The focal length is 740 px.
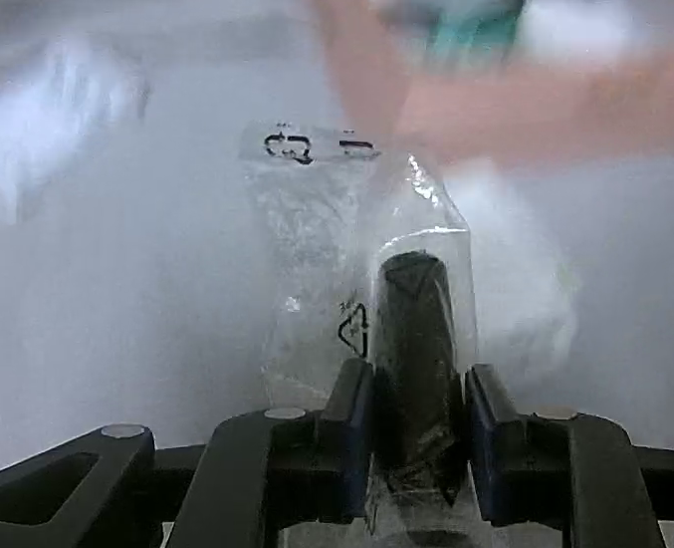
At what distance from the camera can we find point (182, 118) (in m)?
0.312

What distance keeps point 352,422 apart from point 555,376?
0.535ft

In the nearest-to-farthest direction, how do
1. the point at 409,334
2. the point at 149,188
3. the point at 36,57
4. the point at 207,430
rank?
1. the point at 409,334
2. the point at 207,430
3. the point at 149,188
4. the point at 36,57

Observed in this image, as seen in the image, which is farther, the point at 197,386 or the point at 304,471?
the point at 197,386

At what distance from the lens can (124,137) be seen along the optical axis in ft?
0.990

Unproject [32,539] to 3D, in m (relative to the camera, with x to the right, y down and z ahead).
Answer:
(-0.033, 0.028, 0.071)

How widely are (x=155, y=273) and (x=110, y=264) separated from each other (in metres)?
0.018

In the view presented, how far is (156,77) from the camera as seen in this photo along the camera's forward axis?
325 mm

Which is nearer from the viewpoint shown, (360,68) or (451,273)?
(451,273)

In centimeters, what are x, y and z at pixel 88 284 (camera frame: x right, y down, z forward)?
(-8.9, 0.5, 25.6)

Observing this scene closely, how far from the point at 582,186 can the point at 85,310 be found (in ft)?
0.700

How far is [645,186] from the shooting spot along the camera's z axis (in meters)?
0.320

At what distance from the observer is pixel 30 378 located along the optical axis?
0.231m

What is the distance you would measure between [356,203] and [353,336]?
0.115 ft

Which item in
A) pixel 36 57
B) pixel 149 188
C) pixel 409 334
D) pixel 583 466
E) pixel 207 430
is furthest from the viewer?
pixel 36 57

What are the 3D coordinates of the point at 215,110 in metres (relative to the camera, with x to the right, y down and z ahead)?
(-0.054, -0.070, 0.318)

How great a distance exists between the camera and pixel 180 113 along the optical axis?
314mm

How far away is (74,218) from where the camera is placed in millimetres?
272

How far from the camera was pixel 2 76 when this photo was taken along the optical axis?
316 mm

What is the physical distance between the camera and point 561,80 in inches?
10.81

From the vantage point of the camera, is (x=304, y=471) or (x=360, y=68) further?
(x=360, y=68)

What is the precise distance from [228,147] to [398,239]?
0.154 m
